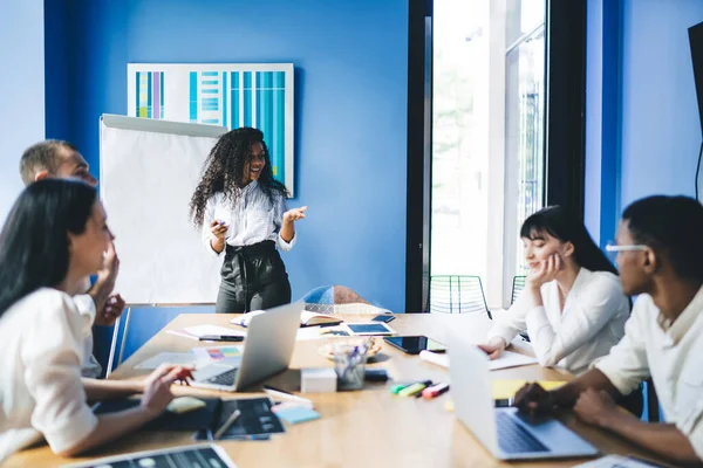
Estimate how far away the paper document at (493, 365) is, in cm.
194.0
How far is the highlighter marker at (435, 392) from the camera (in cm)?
160.7
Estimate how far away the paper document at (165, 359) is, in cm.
193.2
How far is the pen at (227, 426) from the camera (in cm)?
134.1
